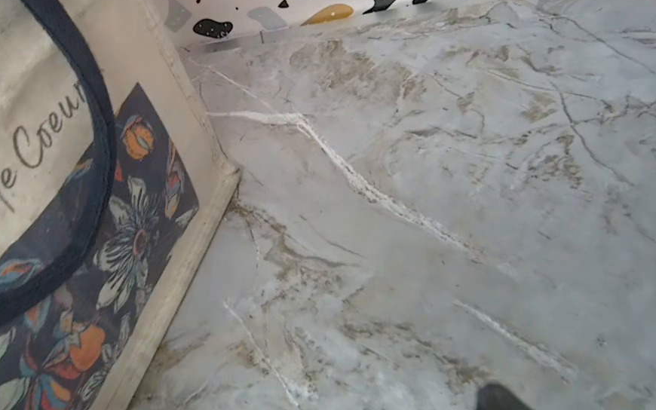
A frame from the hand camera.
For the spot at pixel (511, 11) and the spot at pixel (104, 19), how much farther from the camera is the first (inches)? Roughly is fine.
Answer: 8
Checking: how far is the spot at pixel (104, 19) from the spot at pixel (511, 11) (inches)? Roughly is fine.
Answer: 14
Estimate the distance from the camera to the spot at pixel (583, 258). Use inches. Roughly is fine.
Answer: 14
